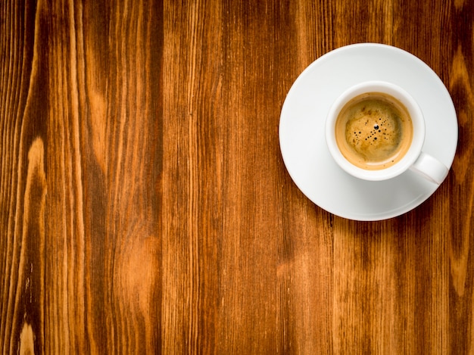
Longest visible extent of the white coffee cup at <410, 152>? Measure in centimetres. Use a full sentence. Based on the photo, the length of the white coffee cup at <410, 152> is estimated at 8.8 centimeters.
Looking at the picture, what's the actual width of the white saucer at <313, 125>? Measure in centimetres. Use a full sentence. For the white saucer at <313, 125>, the width is 12.1 centimeters.
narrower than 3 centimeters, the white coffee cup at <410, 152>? No.
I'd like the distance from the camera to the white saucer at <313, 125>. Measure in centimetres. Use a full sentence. From the lens, the white saucer at <313, 125> is about 47.0 centimeters away.
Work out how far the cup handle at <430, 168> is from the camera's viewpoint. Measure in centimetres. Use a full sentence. The camera is separated from the cup handle at <430, 168> by 43.0 centimeters.
